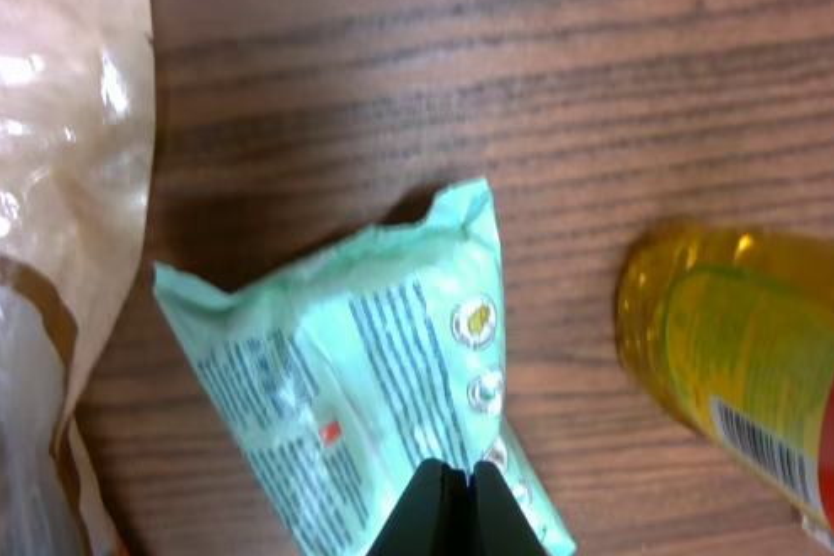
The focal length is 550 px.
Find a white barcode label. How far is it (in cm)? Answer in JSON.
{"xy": [780, 460], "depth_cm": 11.7}
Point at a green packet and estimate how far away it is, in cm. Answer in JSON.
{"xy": [346, 354], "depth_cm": 12.7}
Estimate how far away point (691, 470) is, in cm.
20.0
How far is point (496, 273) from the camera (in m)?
0.131
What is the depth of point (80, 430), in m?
0.146
